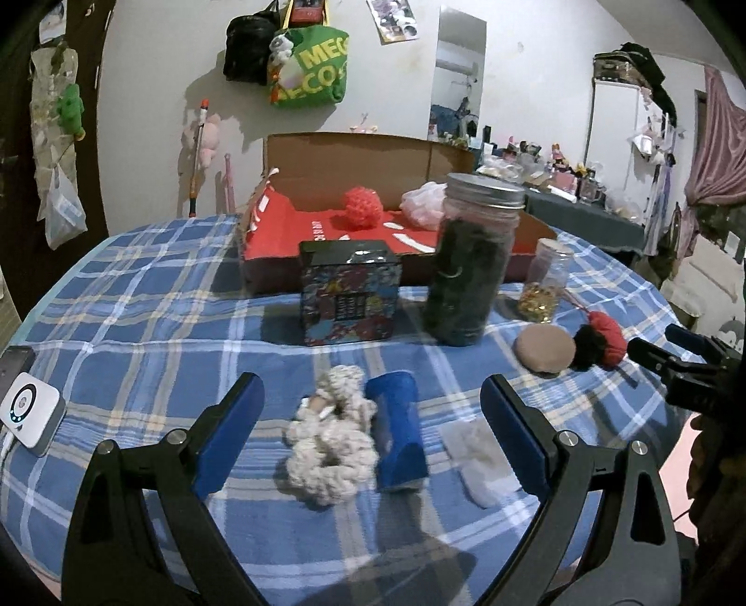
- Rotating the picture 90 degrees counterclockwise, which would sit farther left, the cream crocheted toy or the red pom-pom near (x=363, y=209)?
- The red pom-pom
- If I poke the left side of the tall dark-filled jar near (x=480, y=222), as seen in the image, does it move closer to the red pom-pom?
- No
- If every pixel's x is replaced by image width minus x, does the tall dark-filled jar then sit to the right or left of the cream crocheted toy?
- Left
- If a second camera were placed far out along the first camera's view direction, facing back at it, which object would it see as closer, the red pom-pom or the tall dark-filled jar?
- The red pom-pom
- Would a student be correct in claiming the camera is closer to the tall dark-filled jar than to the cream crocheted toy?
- No
